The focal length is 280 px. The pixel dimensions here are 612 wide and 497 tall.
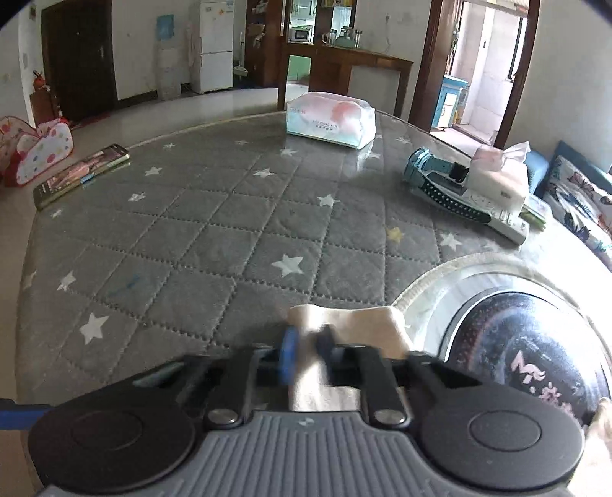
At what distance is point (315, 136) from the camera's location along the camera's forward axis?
39.5cm

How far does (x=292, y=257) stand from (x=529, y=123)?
206.2 cm

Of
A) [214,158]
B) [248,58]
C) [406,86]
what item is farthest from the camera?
[248,58]

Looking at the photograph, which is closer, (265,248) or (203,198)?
(265,248)

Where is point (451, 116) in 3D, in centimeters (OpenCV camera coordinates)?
(176.2, -181.2, 277.9)

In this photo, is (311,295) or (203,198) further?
(203,198)

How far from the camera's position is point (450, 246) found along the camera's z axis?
10.01 inches

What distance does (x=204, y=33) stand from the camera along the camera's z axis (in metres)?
2.546

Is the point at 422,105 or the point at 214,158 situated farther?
the point at 422,105

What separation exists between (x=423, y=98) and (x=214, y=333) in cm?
245.7

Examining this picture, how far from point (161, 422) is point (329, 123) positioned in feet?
1.340

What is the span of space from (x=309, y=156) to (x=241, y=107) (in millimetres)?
2937

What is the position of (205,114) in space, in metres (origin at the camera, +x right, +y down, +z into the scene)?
(-1.045, -1.580, 2.532)

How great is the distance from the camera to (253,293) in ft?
0.645

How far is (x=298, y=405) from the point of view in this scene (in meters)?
0.131

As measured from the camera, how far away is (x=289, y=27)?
3168 millimetres

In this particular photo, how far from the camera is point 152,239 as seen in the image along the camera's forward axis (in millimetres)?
227

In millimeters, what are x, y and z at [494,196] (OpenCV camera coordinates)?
(242, -89, 300)

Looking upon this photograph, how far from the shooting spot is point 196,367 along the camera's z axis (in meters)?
0.078

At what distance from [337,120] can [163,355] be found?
36.5 cm

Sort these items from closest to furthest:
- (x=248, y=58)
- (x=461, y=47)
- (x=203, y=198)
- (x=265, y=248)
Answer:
(x=265, y=248) → (x=203, y=198) → (x=461, y=47) → (x=248, y=58)

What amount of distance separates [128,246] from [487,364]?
31.0 centimetres

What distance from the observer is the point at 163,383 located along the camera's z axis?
7.0cm
